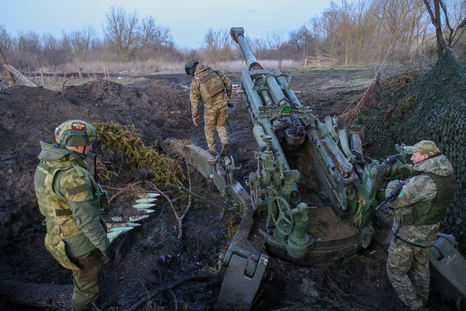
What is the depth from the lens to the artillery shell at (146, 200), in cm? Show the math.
Edges: (135, 200), (156, 200)
Physical size across the view ≈ 33.7 cm
Size in the image = 156 - 135 = 21 px
Focal length ≈ 310 px
Distance = focal length * physical size / size in the image = 310 * 33.7 / 21 = 497.5 cm
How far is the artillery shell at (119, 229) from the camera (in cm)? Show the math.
Edges: (108, 230), (133, 229)
Physical size across the view ≈ 31.7 cm
Size in the image = sqrt((133 - 108)^2 + (230 - 229)^2) = 25 px
Distance = focal length * physical size / size in the image = 310 * 31.7 / 25 = 393.1 cm
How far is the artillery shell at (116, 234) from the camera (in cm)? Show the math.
Edges: (107, 237), (124, 232)
Physical size across the view ≈ 22.5 cm
Size in the image = sqrt((124 - 107)^2 + (237 - 232)^2) = 18 px
Distance = focal length * physical size / size in the image = 310 * 22.5 / 18 = 387.5 cm
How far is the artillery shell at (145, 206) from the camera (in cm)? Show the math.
Edges: (132, 206), (155, 205)
Physical size across the view ≈ 36.0 cm
Size in the image = sqrt((155 - 132)^2 + (206 - 205)^2) = 23 px
Distance = focal length * physical size / size in the image = 310 * 36.0 / 23 = 485.2 cm
